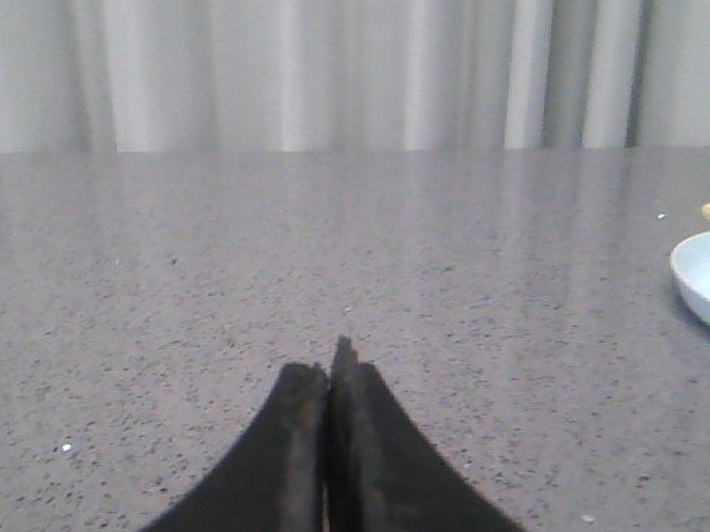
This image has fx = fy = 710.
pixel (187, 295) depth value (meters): 0.41
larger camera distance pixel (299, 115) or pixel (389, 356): pixel (299, 115)
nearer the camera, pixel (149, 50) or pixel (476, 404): pixel (476, 404)
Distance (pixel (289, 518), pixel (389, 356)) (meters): 0.28
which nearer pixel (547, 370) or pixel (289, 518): pixel (289, 518)
